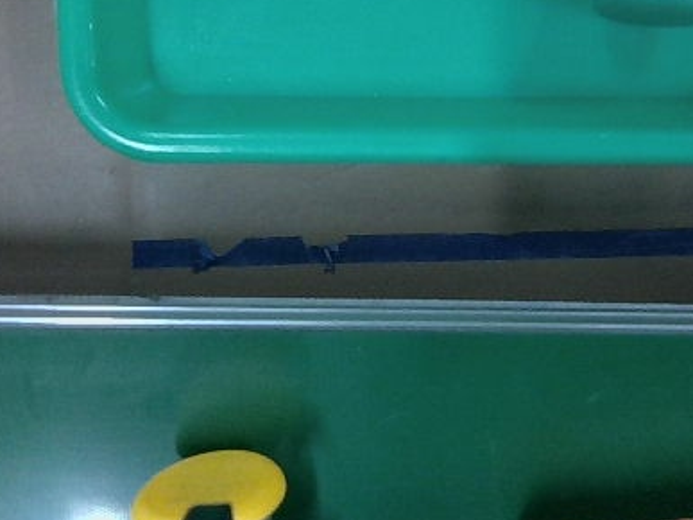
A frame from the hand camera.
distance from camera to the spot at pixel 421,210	29.0 cm
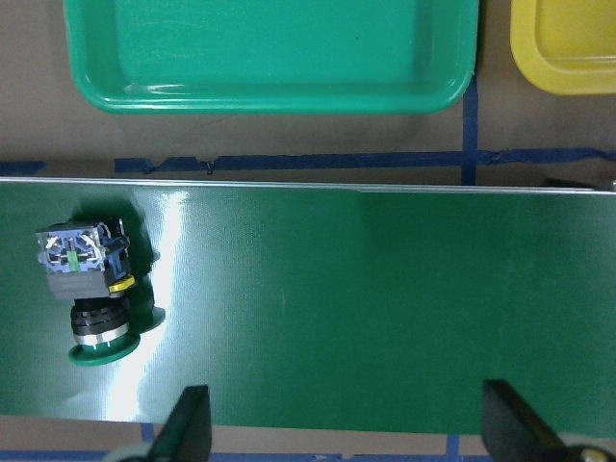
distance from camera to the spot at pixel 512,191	24.3 cm
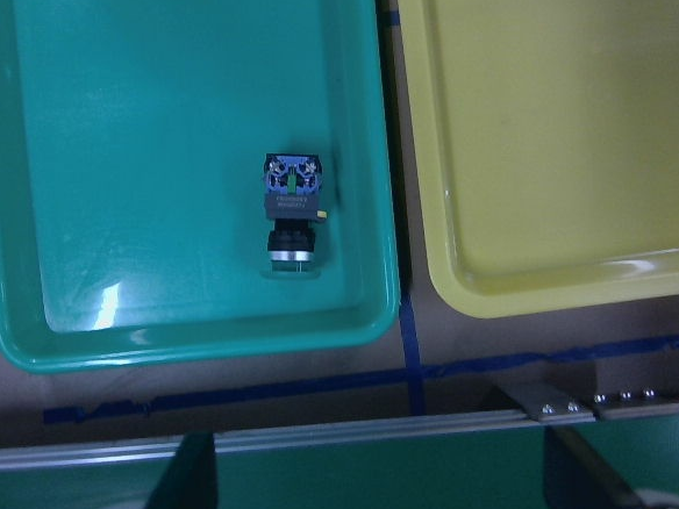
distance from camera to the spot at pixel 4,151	34.2 cm
